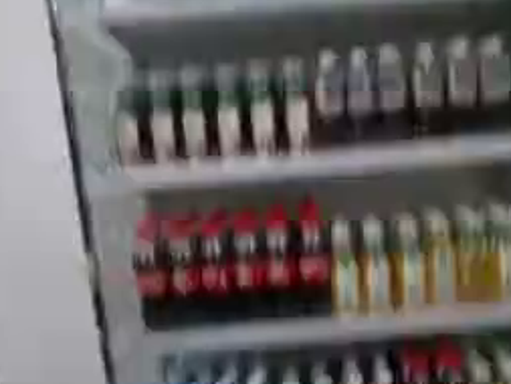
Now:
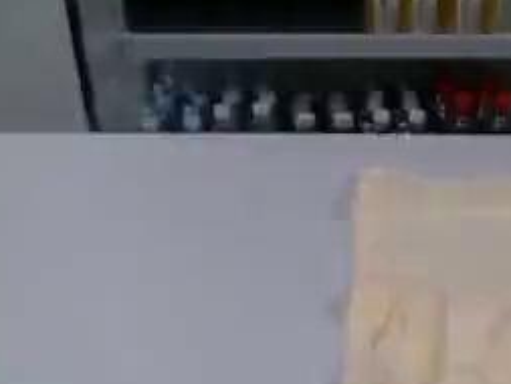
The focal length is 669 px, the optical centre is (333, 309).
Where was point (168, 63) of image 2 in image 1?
[178, 352]
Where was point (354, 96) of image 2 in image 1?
[332, 363]
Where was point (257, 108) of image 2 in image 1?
[252, 382]
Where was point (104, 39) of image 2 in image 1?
[126, 341]
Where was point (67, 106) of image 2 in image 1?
out of view
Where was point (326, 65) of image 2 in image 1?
[309, 341]
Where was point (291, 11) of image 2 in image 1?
[274, 307]
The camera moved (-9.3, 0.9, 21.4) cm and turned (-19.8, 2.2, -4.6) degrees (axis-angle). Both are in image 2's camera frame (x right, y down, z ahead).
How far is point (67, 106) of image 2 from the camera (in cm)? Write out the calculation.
Match in image 1: out of view, so can't triangulate
Estimated depth ≈ 183.6 cm
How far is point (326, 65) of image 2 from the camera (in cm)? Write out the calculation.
Match in image 1: (309, 341)
Lens distortion: small
Without the rotation = (309, 341) rotated by (19.8, -2.2, 4.6) degrees = (288, 100)
Parallax in x = 288 - 326 = -38 px
Pixels from centre = 288 - 333 = -45 px
Depth = (focal length × move right - pixels from centre × move ahead) / parallax = (669 × (-9.3) - (-45) × 21.4) / (-38) = (-6221.7 - (-963)) / (-38) = -5258.7 / (-38) = 138.4 cm
